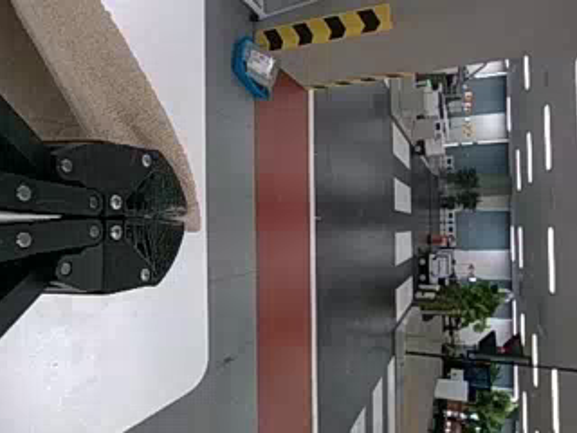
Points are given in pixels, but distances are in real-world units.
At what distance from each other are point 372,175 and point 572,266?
3.73m

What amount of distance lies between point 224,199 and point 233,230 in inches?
6.90

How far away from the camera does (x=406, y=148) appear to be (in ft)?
25.89

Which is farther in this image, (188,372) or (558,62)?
(558,62)

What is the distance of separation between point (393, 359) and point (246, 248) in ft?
15.62

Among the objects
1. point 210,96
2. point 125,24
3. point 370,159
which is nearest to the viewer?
point 125,24

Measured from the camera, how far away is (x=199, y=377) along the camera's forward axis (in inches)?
21.05

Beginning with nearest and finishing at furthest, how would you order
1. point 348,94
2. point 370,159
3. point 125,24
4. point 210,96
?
point 125,24
point 210,96
point 348,94
point 370,159

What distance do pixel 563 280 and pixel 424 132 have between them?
3.84m

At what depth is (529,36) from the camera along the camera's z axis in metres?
2.11

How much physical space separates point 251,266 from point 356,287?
2.27 metres

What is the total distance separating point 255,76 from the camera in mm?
2135

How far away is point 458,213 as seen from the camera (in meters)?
12.91

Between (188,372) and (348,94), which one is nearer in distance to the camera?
(188,372)

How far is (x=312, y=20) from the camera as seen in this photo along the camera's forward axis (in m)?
2.13

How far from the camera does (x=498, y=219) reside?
12.33 m

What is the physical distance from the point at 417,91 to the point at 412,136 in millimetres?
1639

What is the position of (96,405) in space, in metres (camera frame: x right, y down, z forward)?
(-0.188, 0.186, 0.397)

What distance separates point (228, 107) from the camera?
2.07 metres

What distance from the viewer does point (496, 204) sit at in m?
12.31

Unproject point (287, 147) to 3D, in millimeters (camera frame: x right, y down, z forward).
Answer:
(-1, -486, 2748)

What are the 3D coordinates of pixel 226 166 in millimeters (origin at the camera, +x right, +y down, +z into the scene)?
(-316, -256, 2049)

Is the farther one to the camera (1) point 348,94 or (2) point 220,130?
(1) point 348,94
